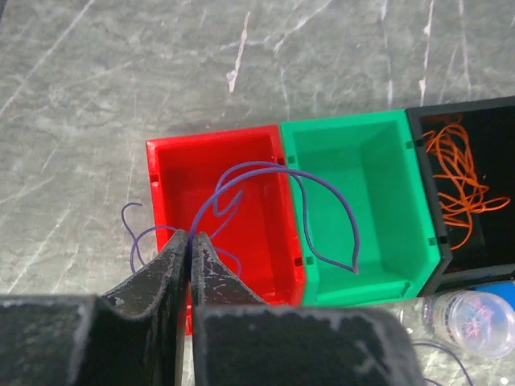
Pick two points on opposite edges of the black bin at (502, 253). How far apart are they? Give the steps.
Physical size ≈ 18.2 cm
Edges: (474, 101), (487, 283)
Size in pixels = √((487 - 474)² + (283 - 101)²) = 182 px
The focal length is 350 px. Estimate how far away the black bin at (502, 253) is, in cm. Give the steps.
Distance = focal length · physical size / size in pixels = 350 · 18.2 / 182 = 35.0 cm
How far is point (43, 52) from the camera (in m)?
0.40
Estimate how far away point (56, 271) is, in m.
0.36
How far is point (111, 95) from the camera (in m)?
0.39
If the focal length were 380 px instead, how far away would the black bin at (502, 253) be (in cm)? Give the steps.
Distance = focal length · physical size / size in pixels = 380 · 18.2 / 182 = 38.0 cm
